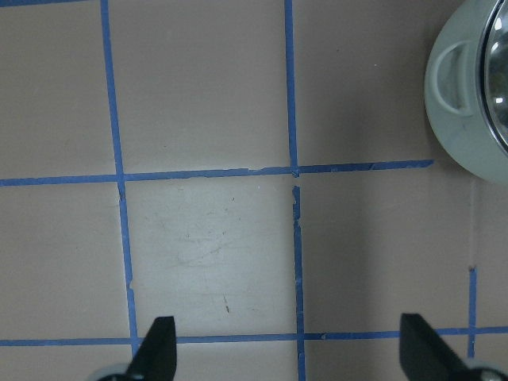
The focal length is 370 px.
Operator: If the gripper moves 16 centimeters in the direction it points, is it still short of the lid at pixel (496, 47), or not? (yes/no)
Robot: yes
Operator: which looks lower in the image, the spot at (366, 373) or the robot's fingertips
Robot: the spot at (366, 373)
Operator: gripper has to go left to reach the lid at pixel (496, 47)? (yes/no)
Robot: no
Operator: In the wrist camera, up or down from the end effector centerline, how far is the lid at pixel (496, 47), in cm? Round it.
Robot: 18 up
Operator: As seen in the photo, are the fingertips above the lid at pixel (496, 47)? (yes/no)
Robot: no
